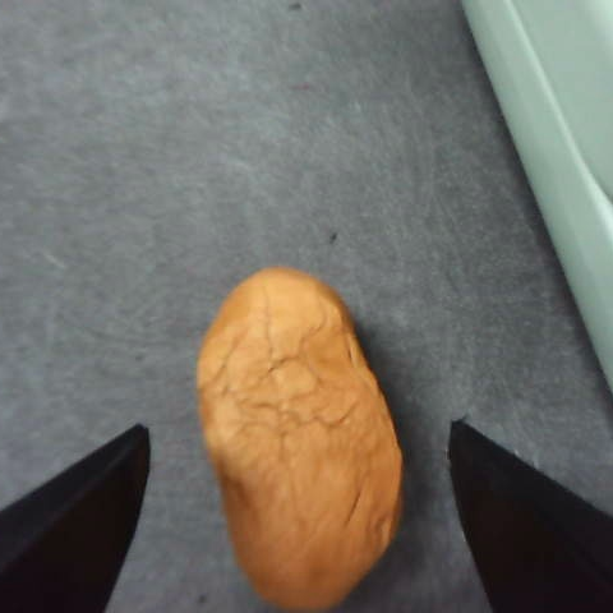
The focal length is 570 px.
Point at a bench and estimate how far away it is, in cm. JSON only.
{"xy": [72, 229], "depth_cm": 21.3}
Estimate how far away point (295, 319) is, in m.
0.16
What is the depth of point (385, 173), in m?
0.23
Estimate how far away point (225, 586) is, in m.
0.17
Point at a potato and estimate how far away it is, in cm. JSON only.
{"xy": [299, 501], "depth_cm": 13.9}
